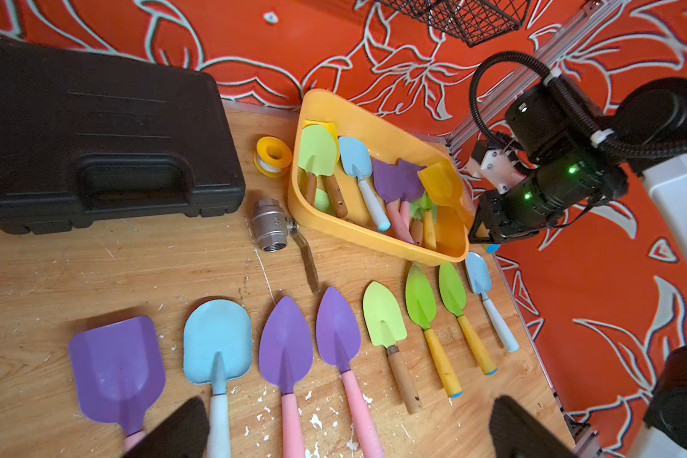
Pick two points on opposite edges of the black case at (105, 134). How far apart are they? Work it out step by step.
Physical size ≈ 18.8 cm
Edge pixels: (102, 55), (109, 218)
Size in the image = √((109 - 102)² + (218 - 55)²) = 163 px
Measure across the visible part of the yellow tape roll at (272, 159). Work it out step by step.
Physical size ≈ 6.2 cm
Edge pixels: (264, 174), (280, 139)
Size in the image = √((280 - 264)² + (174 - 139)²) = 38 px
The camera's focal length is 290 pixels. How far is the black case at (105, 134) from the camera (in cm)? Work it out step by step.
Depth = focal length · physical size / size in the image = 290 · 18.8 / 163 = 33.4 cm
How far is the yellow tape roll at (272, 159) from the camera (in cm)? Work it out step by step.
Depth = focal length · physical size / size in the image = 290 · 6.2 / 38 = 47.3 cm
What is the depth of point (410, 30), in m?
0.505
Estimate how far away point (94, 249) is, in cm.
32.1
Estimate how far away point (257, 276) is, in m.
0.401
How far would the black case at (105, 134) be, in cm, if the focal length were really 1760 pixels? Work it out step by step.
Depth = focal length · physical size / size in the image = 1760 · 18.8 / 163 = 203.0 cm
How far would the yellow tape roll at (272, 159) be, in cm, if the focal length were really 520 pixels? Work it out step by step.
Depth = focal length · physical size / size in the image = 520 · 6.2 / 38 = 84.8 cm
